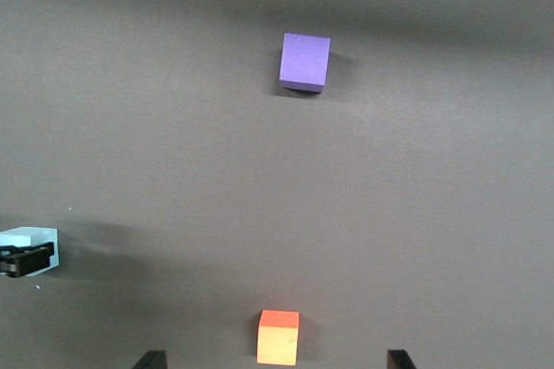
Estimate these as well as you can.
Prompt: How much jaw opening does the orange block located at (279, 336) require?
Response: 6.2 cm.

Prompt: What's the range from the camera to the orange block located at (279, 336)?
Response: 57.1 cm.

